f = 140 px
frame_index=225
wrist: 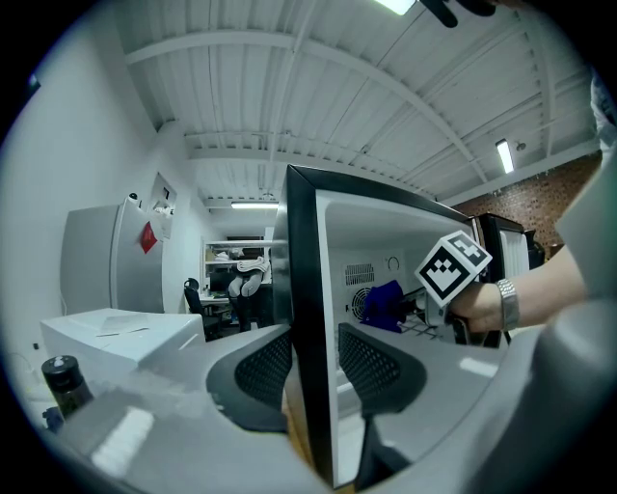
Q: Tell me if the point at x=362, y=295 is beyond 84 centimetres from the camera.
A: No.
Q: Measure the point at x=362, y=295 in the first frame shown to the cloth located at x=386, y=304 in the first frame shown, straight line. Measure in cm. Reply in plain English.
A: The vector from the point at x=362, y=295 in the first frame shown to the cloth located at x=386, y=304 in the first frame shown has a length of 8 centimetres.
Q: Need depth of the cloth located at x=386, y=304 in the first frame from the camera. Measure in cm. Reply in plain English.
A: The z-distance from the camera to the cloth located at x=386, y=304 in the first frame is 26 centimetres.
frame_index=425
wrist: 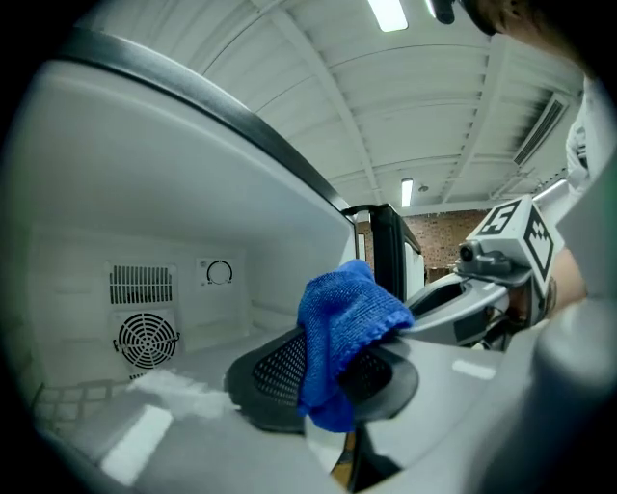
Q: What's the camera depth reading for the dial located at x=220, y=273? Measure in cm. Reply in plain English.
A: Looking through the camera, the dial located at x=220, y=273 is about 22 centimetres away.
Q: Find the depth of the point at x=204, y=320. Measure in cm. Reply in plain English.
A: The depth of the point at x=204, y=320 is 19 centimetres.
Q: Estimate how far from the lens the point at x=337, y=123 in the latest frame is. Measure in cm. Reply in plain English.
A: The point at x=337, y=123 in the latest frame has a depth from the camera of 146 centimetres.
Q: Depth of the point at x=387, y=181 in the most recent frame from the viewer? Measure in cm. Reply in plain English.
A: Judging by eye, the point at x=387, y=181 in the most recent frame is 262 centimetres from the camera.
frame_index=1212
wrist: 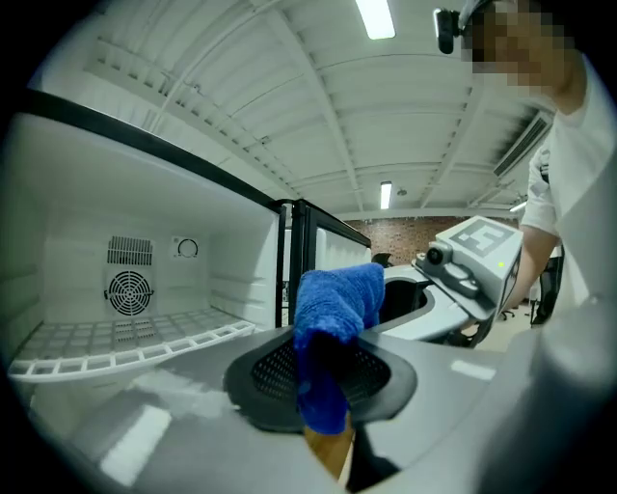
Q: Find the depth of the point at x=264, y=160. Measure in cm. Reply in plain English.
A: The distance between the lens and the point at x=264, y=160 is 228 centimetres.
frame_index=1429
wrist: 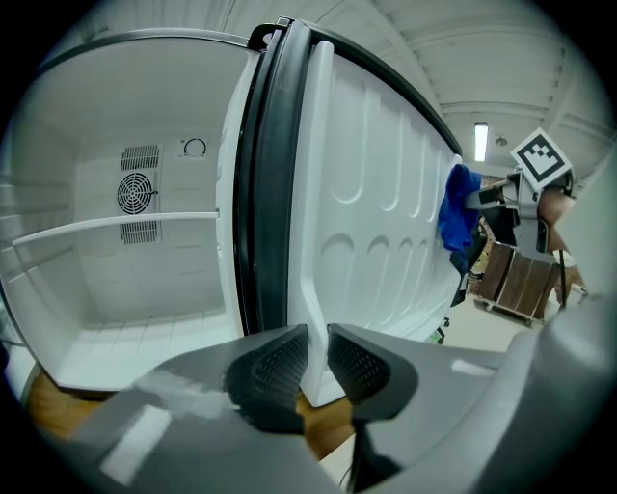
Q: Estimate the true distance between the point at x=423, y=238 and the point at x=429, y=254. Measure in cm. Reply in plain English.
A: Measured point to point, the point at x=423, y=238 and the point at x=429, y=254 are 5 centimetres apart.
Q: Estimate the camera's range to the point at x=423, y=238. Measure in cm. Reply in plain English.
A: The estimated depth of the point at x=423, y=238 from the camera is 21 centimetres.
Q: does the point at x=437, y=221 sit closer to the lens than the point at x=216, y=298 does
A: Yes.
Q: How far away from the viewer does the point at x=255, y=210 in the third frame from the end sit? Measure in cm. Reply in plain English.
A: The range from the camera to the point at x=255, y=210 in the third frame from the end is 10 centimetres.
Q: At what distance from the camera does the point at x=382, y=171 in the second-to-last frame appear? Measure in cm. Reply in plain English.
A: In camera coordinates, the point at x=382, y=171 in the second-to-last frame has a depth of 230 centimetres.
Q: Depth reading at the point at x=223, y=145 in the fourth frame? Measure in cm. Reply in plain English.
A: The range from the camera to the point at x=223, y=145 in the fourth frame is 12 centimetres.
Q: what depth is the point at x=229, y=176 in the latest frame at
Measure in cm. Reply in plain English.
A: The point at x=229, y=176 in the latest frame lies at roughly 12 centimetres from the camera.
